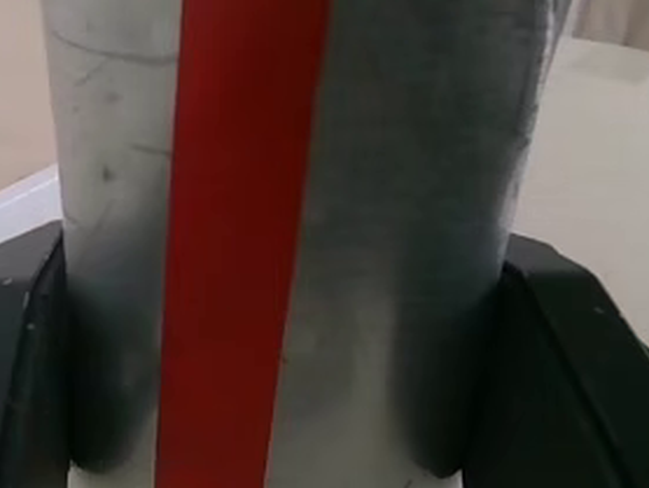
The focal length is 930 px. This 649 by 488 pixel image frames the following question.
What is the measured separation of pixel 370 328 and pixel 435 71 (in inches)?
0.83

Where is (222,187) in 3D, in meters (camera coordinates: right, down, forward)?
(-0.007, -0.004, 0.067)

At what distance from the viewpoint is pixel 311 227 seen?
0.069 meters

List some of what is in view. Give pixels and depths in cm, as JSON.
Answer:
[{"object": "jar", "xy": [281, 220], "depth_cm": 6.8}]

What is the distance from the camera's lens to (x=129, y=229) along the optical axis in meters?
0.072

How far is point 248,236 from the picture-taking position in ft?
0.225

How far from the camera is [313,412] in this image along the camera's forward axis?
77 millimetres

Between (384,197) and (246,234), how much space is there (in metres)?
0.010

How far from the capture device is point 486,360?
0.088 metres

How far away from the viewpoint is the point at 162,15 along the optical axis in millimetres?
62

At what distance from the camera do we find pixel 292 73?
0.063 m

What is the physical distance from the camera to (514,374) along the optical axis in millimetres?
82

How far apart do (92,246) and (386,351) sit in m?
0.026

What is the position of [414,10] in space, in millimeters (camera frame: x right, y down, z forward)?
(6, -16, 62)

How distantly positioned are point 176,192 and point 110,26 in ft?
0.043
